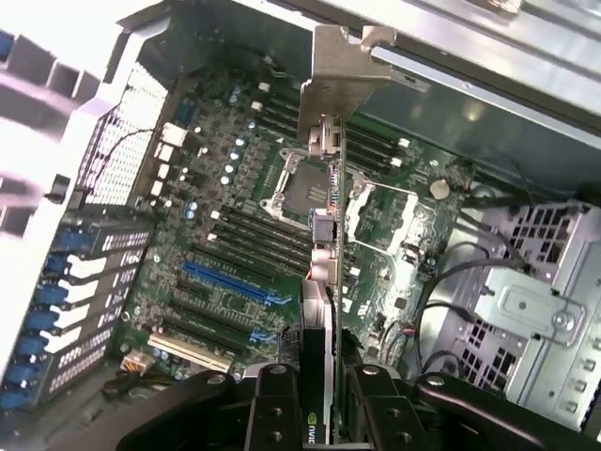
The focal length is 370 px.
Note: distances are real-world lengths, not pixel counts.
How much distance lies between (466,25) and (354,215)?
246 mm

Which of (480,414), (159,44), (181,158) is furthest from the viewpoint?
(181,158)

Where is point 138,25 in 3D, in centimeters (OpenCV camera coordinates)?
(-10.5, -13.3, 23.9)

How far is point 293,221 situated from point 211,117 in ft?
0.44

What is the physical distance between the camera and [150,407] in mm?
85

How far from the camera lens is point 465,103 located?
24.7cm

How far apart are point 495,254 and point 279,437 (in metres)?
0.38

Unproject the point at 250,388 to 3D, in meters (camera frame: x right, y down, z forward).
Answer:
(-0.014, 0.045, 0.104)

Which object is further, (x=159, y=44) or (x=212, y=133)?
(x=212, y=133)

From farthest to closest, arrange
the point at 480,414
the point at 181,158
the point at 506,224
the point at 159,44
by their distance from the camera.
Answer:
the point at 506,224, the point at 181,158, the point at 159,44, the point at 480,414

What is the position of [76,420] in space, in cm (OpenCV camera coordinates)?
(-17.6, 15.0, 28.8)

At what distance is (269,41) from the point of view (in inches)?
11.25

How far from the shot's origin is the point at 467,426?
0.09 meters

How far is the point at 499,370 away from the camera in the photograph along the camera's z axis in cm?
32.5

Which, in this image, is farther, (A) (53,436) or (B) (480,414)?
(A) (53,436)

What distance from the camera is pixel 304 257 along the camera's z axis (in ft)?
1.24

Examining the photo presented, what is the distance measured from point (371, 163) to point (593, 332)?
23.9 cm

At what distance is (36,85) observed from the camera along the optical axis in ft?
1.27

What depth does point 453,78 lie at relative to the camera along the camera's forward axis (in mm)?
228

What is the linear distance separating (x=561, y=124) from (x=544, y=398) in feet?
0.73

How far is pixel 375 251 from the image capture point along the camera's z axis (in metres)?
0.38

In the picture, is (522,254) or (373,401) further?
(522,254)

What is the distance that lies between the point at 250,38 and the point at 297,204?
0.16 metres
